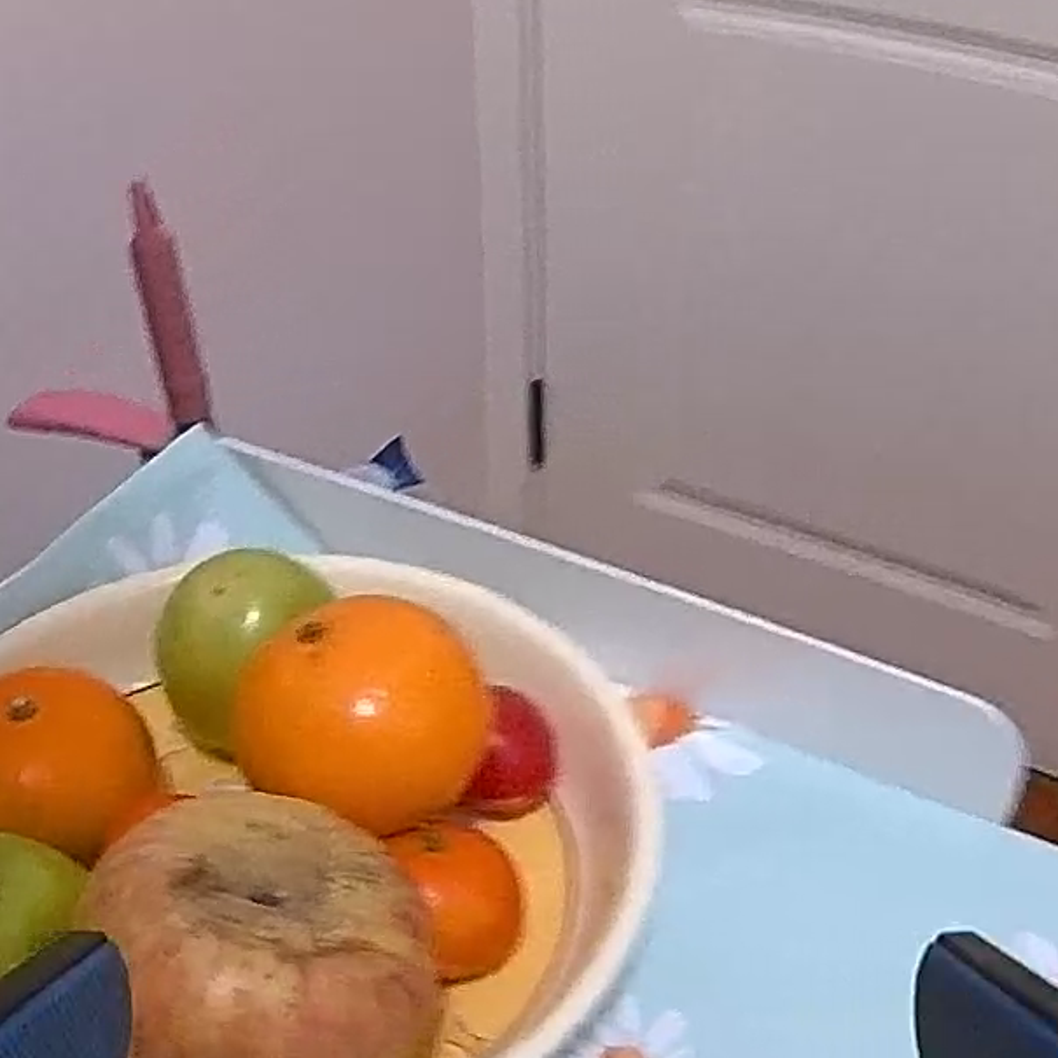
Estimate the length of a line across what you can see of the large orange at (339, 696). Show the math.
True size ≈ 5.5 cm
Edge pixels: (250, 661), (481, 753)
Size in the image = √((481 - 250)² + (753 - 661)²) = 249 px
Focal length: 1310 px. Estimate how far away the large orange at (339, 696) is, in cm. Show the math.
Depth = focal length · true size / size in the image = 1310 · 5.5 / 249 = 28.9 cm
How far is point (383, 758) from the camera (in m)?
0.276
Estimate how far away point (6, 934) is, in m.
0.243
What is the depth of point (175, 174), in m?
0.969
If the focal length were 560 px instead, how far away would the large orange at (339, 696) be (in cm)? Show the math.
Depth = focal length · true size / size in the image = 560 · 5.5 / 249 = 12.4 cm
